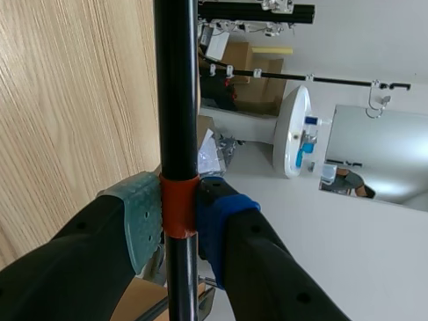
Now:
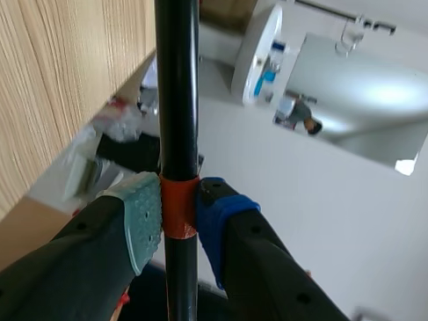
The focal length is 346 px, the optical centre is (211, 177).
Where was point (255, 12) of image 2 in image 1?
[284, 96]
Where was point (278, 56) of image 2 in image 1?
[312, 129]
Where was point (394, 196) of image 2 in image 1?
out of view
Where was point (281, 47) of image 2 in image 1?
[314, 121]
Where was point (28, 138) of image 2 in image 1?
[112, 181]
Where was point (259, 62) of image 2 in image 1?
[295, 136]
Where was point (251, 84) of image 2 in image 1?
[291, 157]
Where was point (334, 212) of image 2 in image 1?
[401, 272]
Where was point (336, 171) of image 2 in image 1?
[393, 229]
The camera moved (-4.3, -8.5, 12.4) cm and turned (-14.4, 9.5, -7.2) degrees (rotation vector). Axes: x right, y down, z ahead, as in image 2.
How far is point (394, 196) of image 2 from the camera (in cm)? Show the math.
In image 1: out of view, so can't triangulate
Estimated depth ≈ 216.0 cm
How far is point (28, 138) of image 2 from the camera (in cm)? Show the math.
In image 1: (112, 181)
Lens distortion: small
Without the rotation = (112, 181) rotated by (14.4, -9.5, 7.2) degrees = (47, 72)
Parallax in y = 72 − 138 = -66 px
Pixels from centre = 72 − 177 = -105 px
Depth = (focal length × move down − pixels from centre × move ahead) ÷ parallax = (346 × (-8.5) − (-105) × 12.4) ÷ (-66) = (-2941 − (-1302)) ÷ (-66) = -1639 ÷ (-66) = 24.8 cm
